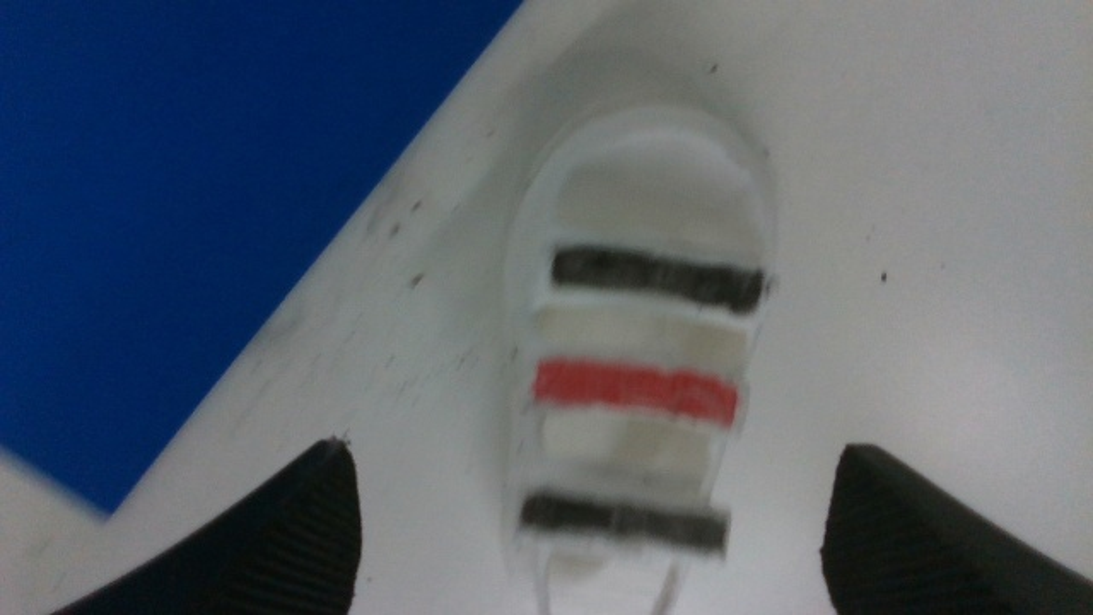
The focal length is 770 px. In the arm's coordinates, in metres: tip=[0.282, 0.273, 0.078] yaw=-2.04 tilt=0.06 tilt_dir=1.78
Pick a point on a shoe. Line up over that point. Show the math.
Shoe: pixel (636, 366)
Spot straight below the gripper: (590, 408)
Error right in the picture ~ 0.008 m
Error up in the picture ~ 0.008 m
Picture right, in the arm's axes = (cos(yaw), sin(yaw)) = (cos(-2.04), sin(-2.04)) = (-0.452, -0.892)
Picture up, in the arm's axes = (-sin(yaw), cos(yaw)) = (0.892, -0.452)
Move = error right * picture right + error up * picture up = 0.008 * (-0.452, -0.892) + 0.008 * (0.892, -0.452) = (0.004, -0.011) m
New position = tip + move = (0.282, 0.273) + (0.004, -0.011) = (0.286, 0.262) m
Distance to move = sqrt(0.004**2 + (-0.011)**2) = 0.012 m
Already lined up (within 0.02 m)? 0.012 < 0.02, so yes
